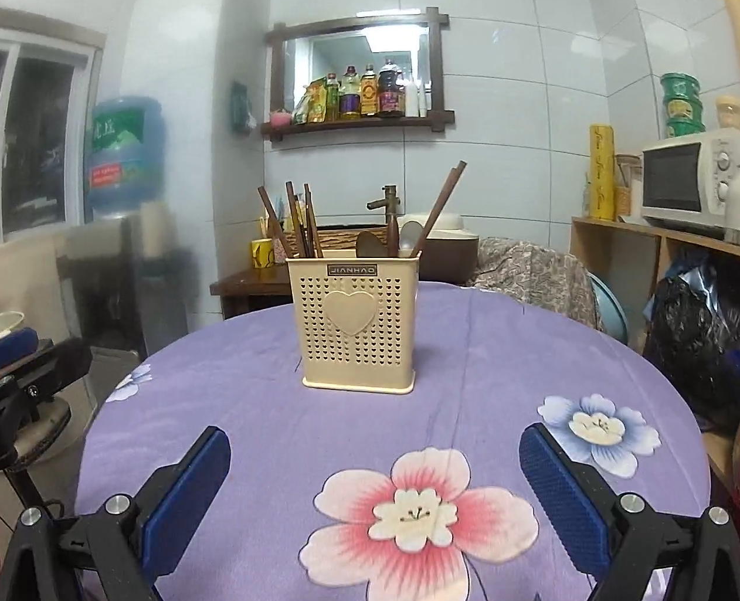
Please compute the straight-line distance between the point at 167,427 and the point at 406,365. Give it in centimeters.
26.9 cm

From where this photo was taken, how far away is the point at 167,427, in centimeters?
32.0 cm

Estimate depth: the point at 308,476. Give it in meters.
0.266 m

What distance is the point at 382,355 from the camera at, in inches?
15.2 in

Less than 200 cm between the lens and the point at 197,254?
Yes

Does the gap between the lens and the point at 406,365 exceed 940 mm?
No

